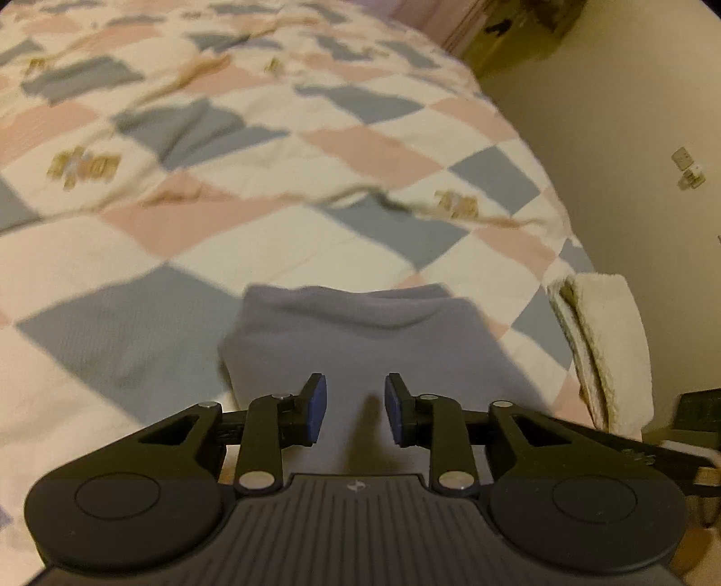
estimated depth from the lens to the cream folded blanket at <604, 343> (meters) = 0.409
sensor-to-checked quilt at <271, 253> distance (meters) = 0.276
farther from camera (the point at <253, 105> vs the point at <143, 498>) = point at <253, 105>
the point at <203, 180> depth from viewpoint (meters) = 0.290
